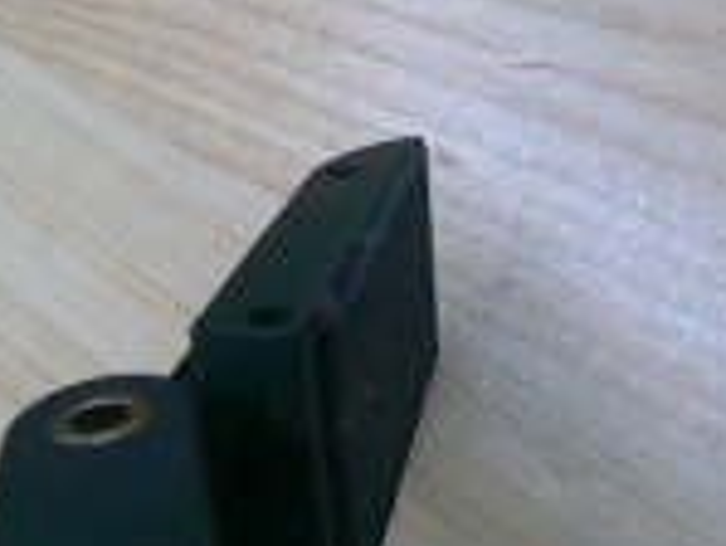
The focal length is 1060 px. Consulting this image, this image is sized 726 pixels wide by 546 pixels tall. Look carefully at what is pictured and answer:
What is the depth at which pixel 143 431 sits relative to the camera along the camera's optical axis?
67 millimetres

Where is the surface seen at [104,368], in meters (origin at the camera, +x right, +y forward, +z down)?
(-0.025, 0.118, 0.009)

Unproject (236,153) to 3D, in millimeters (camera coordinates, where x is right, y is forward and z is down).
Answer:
(-14, 126, -14)

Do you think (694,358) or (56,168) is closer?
(694,358)

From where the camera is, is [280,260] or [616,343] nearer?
[280,260]

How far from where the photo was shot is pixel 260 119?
0.13m

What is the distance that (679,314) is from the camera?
10.7 cm

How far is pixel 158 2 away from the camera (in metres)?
0.14

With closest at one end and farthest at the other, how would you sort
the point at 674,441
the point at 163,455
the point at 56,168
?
the point at 163,455 → the point at 674,441 → the point at 56,168

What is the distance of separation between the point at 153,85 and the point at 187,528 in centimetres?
8.3

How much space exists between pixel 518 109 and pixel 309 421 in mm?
62

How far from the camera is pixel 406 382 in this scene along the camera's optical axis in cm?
8.7

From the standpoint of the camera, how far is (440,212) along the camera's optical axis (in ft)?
0.39

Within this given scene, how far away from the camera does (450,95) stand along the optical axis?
4.86 inches

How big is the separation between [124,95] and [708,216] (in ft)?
0.23

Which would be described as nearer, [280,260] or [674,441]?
[280,260]

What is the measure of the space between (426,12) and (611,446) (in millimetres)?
58

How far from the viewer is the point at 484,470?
10.5 centimetres

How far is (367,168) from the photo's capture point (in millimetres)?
90

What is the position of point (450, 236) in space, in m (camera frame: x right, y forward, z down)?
(0.010, 0.116, -0.004)

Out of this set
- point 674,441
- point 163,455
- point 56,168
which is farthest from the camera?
point 56,168

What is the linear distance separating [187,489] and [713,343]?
0.202 ft

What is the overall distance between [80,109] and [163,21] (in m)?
0.01
